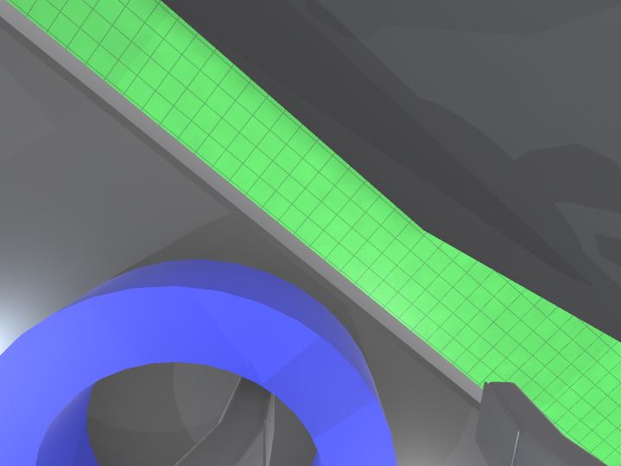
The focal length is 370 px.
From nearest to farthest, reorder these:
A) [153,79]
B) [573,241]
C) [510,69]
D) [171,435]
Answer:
[510,69] → [171,435] → [573,241] → [153,79]

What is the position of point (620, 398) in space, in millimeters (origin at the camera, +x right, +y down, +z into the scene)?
(705, 377, 842)

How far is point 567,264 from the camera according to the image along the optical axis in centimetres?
21.5

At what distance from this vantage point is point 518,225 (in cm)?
21.8

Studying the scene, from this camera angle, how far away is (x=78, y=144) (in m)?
0.104

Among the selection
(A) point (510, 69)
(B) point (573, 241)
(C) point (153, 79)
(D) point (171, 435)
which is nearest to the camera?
(A) point (510, 69)

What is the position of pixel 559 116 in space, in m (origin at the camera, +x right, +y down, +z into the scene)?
(0.067, -0.031, 0.100)

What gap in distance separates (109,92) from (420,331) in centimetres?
78.8

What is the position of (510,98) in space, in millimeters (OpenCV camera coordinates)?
(59, -40, 110)

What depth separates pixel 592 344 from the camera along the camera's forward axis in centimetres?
81.4

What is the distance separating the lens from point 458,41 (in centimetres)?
10.5

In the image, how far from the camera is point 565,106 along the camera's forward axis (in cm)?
9.5

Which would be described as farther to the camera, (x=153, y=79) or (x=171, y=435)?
(x=153, y=79)

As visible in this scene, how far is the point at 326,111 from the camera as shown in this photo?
380 millimetres

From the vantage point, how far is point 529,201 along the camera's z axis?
17.3 centimetres

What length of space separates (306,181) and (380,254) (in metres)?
0.213

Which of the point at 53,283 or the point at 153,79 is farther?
the point at 153,79

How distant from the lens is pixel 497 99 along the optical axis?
11.6 centimetres

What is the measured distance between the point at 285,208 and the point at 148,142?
636 millimetres

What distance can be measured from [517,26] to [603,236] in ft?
0.340

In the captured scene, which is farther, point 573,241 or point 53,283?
point 573,241

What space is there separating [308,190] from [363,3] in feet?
1.995

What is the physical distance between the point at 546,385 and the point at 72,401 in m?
0.984
